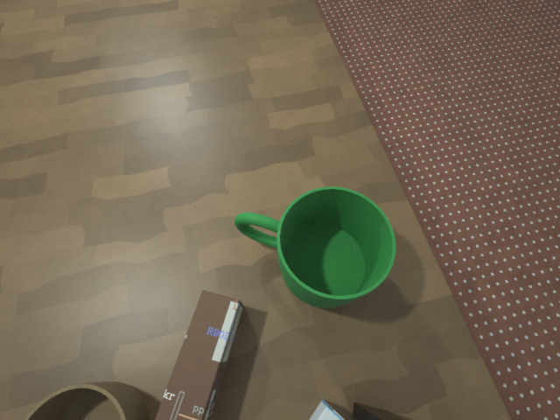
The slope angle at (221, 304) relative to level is 0 deg.
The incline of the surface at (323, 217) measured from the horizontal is 86 deg.
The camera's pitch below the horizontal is 65 deg.
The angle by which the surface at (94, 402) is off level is 0 deg.
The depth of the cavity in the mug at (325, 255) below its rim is 6.7 cm.
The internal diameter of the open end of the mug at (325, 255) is 8.3 cm.
